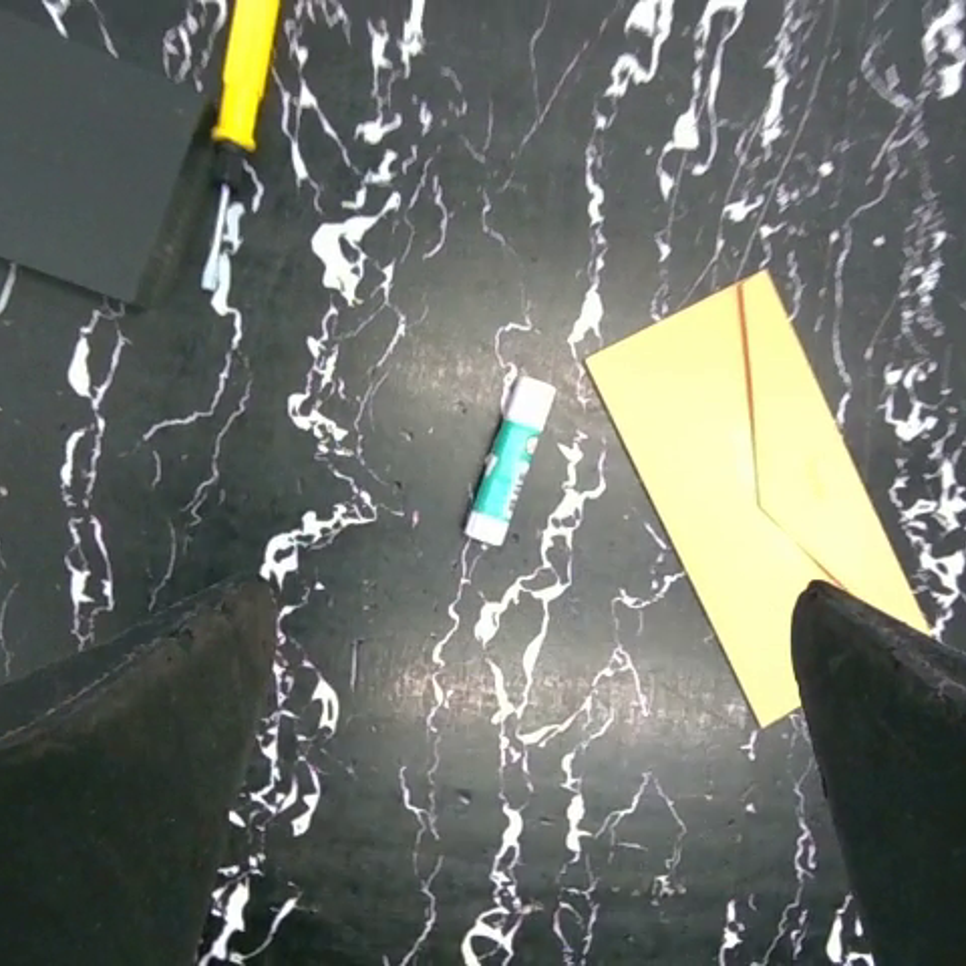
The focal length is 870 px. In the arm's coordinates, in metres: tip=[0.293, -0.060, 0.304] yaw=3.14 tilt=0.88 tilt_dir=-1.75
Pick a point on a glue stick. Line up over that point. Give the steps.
Glue stick: at (532, 393)
Spot straight below the gripper: (416, 515)
Error right in the image ≈ 0.055 m
Error up in the image ≈ 0.060 m
Image right, in the arm's axes = (cos(yaw), sin(yaw)) = (cos(3.14), sin(3.14)) = (-1.000, 0.002)
Image up, in the arm's axes = (-sin(yaw), cos(yaw)) = (-0.002, -1.000)
Move = error right · image right + error up · image up = 0.055 · (-1.000, 0.002) + 0.060 · (-0.002, -1.000) = (-0.055, -0.060) m
New position = tip + move = (0.293, -0.060) + (-0.055, -0.060) = (0.238, -0.120) m
Distance to move = √((-0.055)² + (-0.060)²) = 0.081 m
Lined up to begin with (within 0.02 m)? 0.081 ≥ 0.02, so no
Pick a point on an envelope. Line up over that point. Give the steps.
Envelope: at (711, 391)
Spot straight below the gripper: (416, 515)
Error right in the image ≈ 0.153 m
Error up in the image ≈ 0.063 m
Image right, in the arm's axes = (cos(yaw), sin(yaw)) = (cos(3.14), sin(3.14)) = (-1.000, 0.002)
Image up, in the arm's axes = (-sin(yaw), cos(yaw)) = (-0.002, -1.000)
Move = error right · image right + error up · image up = 0.153 · (-1.000, 0.002) + 0.063 · (-0.002, -1.000) = (-0.153, -0.063) m
New position = tip + move = (0.293, -0.060) + (-0.153, -0.063) = (0.140, -0.123) m
Distance to move = √((-0.153)² + (-0.063)²) = 0.165 m
Lined up to begin with (within 0.02 m)? 0.165 ≥ 0.02, so no
